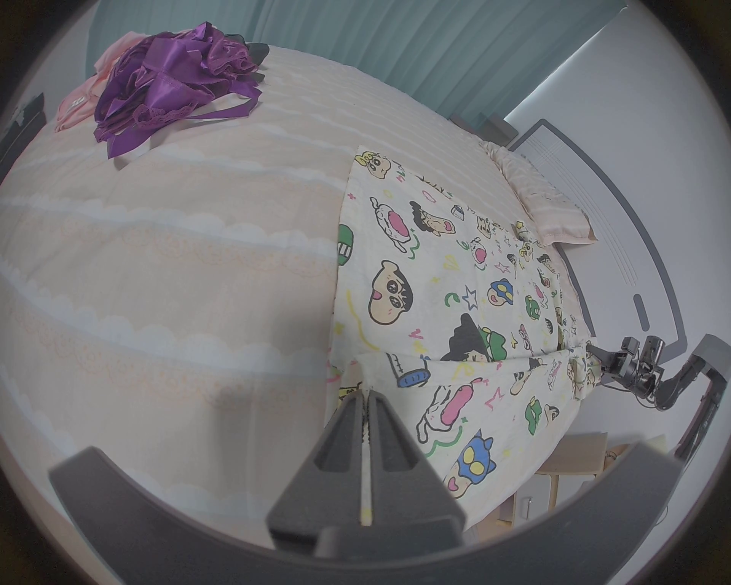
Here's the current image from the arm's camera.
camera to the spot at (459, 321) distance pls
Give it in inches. 5.7 inches
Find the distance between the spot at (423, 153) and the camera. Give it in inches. 12.6 inches
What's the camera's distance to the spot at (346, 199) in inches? 6.3 inches
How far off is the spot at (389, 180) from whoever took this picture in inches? 8.2 inches
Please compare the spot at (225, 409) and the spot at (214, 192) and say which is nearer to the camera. The spot at (225, 409)
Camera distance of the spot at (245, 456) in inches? 2.7 inches
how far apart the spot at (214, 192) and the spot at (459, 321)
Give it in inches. 8.3 inches
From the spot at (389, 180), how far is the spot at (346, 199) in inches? 3.2 inches
